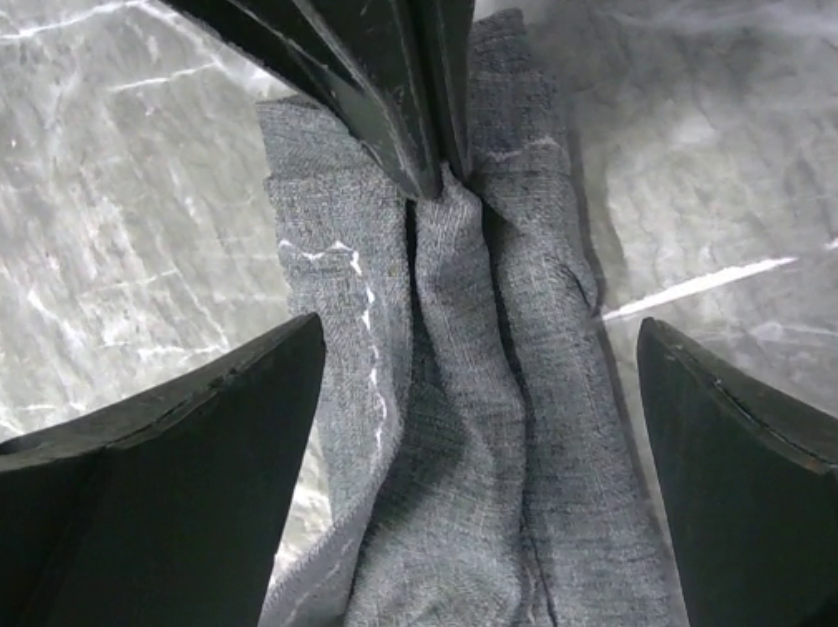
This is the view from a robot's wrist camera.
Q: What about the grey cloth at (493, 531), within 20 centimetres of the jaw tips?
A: yes
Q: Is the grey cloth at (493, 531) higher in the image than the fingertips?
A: no
